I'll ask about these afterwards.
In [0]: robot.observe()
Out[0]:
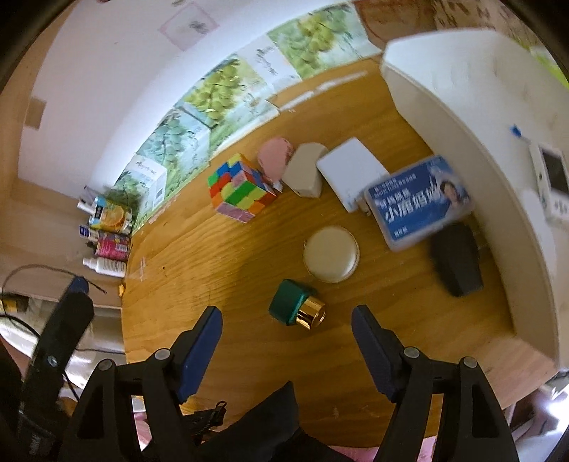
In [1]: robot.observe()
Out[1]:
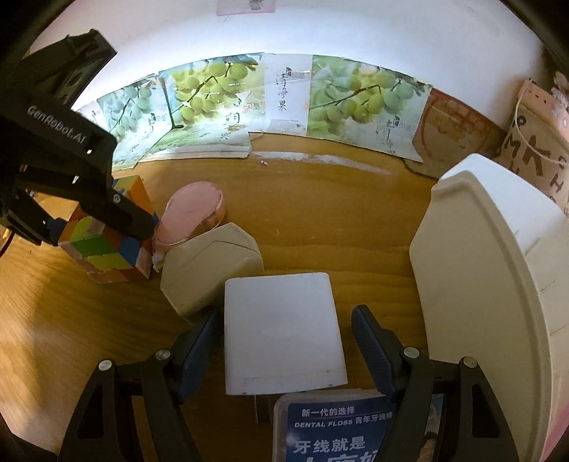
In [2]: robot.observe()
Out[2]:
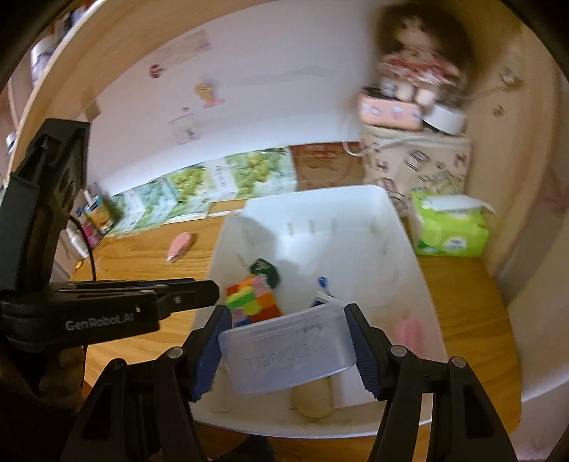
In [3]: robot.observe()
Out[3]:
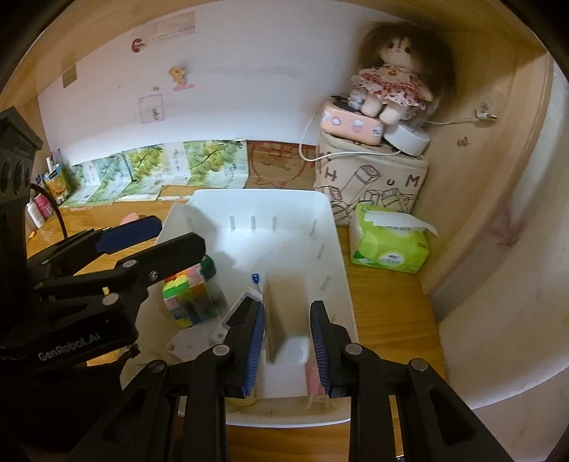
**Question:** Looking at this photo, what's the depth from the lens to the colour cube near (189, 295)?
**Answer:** 231 mm.

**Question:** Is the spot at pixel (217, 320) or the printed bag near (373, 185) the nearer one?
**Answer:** The spot at pixel (217, 320).

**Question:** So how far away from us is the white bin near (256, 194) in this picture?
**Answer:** 333 mm.

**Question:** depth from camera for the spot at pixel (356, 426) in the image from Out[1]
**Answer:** 63 mm.

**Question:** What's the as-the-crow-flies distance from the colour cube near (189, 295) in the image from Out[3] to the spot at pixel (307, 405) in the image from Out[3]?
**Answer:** 182 mm.

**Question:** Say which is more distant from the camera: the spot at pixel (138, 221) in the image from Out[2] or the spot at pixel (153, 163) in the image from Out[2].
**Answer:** The spot at pixel (138, 221) in the image from Out[2].

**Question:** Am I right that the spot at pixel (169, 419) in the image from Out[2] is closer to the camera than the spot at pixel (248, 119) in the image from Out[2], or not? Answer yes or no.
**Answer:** Yes.

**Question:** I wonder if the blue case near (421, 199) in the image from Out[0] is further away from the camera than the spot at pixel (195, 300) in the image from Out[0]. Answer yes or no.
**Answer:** No.

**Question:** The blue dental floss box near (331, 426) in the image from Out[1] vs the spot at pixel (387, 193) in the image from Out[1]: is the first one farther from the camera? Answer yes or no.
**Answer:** No.

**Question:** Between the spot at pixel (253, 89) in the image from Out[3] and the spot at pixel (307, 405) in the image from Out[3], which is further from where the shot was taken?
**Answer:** The spot at pixel (253, 89) in the image from Out[3].

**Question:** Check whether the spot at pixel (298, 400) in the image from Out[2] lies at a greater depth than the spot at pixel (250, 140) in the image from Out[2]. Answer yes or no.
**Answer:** No.

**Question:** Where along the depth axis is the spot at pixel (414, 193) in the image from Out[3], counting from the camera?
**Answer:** 338 mm.

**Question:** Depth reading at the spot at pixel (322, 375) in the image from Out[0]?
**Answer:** 189 mm.

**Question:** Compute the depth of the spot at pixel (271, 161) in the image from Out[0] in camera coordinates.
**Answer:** 255 mm.

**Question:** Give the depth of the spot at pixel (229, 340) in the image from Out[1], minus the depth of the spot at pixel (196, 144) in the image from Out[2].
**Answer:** -363 mm.

